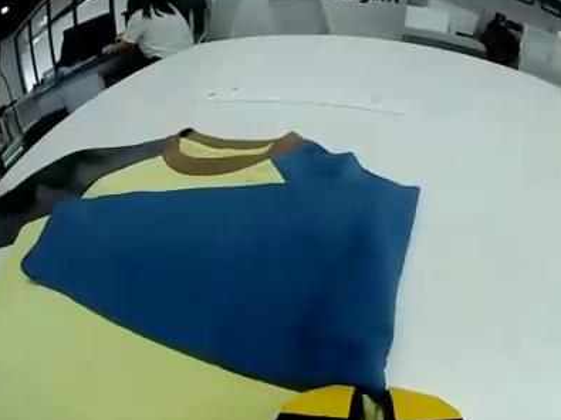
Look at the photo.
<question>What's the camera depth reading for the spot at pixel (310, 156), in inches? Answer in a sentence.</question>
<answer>That's 9.3 inches.</answer>
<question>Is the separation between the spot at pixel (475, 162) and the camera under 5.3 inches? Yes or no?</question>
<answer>No.</answer>
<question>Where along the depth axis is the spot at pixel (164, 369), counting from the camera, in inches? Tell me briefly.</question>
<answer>Depth: 4.9 inches.</answer>
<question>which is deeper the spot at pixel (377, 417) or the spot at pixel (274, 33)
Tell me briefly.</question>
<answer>Farther: the spot at pixel (274, 33)</answer>
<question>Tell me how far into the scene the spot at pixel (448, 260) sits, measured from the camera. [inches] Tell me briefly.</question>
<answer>Approximately 6.0 inches.</answer>
